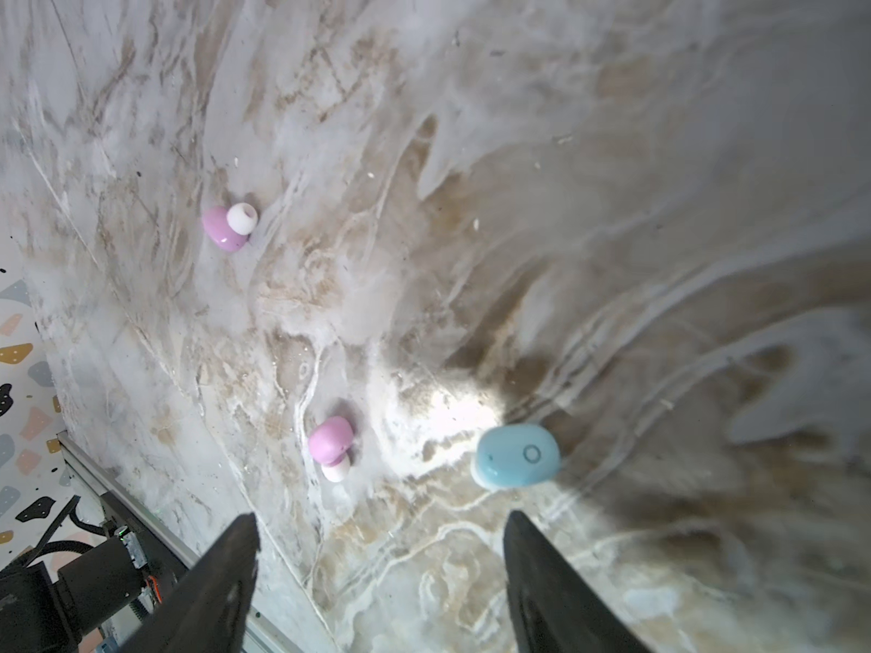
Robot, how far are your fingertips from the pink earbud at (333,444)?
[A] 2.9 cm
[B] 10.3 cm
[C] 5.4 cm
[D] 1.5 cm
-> [C]
